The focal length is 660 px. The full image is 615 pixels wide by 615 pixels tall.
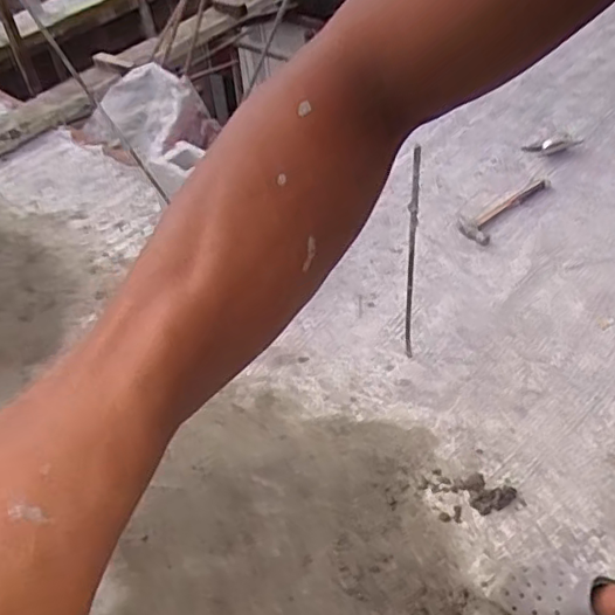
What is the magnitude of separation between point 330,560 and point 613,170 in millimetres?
1257

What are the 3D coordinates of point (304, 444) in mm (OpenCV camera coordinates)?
(-6, 263, 1261)

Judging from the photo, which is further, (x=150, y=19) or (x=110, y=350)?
(x=150, y=19)

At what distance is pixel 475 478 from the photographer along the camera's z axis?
120.6 cm

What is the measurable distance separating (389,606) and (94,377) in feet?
3.207

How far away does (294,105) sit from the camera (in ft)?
0.967

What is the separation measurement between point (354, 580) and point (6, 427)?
3.261ft

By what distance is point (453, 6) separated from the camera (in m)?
0.280

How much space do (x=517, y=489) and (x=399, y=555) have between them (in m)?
0.249

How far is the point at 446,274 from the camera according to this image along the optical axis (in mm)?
1543

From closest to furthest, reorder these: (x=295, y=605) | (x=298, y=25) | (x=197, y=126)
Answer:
(x=295, y=605), (x=197, y=126), (x=298, y=25)

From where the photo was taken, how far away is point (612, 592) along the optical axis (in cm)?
97.3

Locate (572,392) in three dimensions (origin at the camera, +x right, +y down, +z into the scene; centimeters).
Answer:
(52.9, 16.9, 131.7)

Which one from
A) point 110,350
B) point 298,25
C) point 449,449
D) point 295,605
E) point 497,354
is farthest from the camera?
point 298,25

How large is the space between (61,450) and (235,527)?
993mm

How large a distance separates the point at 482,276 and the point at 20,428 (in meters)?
1.421

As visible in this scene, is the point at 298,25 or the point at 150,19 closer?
the point at 298,25

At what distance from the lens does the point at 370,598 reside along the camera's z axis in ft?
3.540

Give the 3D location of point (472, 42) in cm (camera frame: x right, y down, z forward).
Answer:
(7.2, -11.5, 28.7)

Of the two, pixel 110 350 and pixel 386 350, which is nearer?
pixel 110 350

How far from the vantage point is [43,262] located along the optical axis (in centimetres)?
163.0

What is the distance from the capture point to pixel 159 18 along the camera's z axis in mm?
2667

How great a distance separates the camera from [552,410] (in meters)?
1.292
